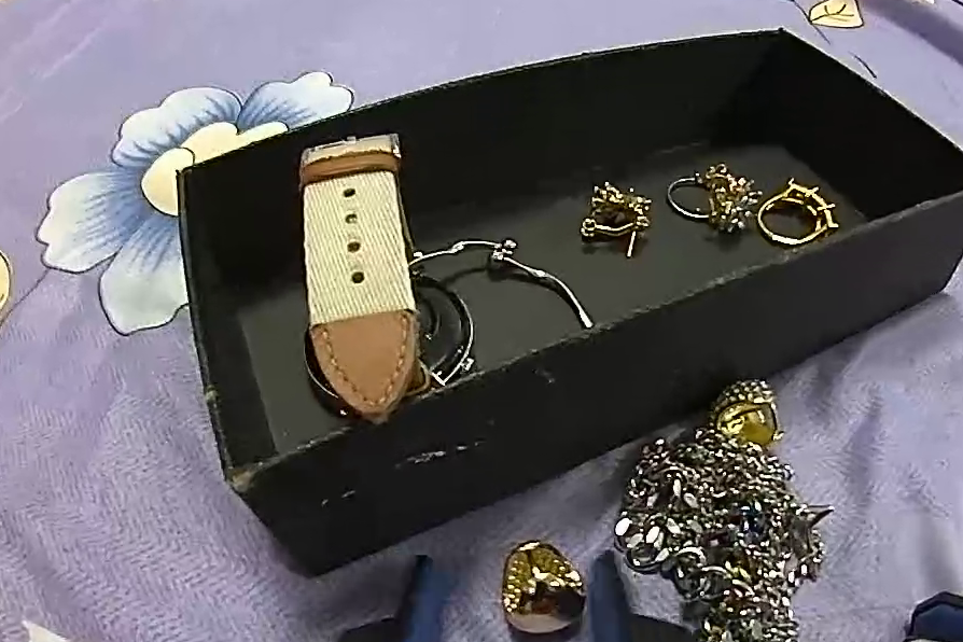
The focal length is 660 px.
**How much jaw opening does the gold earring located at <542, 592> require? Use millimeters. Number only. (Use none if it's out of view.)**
16

